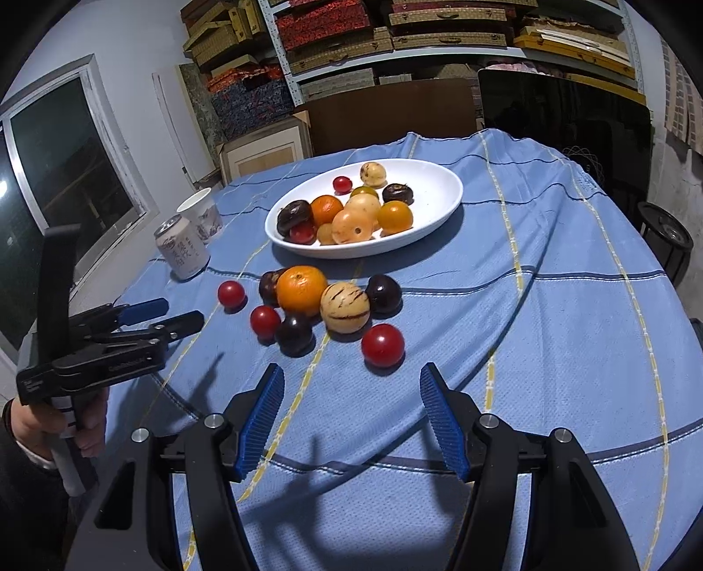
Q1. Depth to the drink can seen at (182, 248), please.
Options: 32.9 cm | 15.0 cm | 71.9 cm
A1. 32.9 cm

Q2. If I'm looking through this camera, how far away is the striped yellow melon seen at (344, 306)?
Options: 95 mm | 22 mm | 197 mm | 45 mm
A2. 197 mm

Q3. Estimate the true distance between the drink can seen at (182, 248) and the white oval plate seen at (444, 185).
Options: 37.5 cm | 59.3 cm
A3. 37.5 cm

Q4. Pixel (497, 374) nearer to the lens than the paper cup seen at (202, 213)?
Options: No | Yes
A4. Yes

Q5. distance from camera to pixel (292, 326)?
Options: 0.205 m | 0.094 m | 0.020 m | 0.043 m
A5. 0.205 m

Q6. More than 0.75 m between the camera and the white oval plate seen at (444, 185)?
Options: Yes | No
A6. No

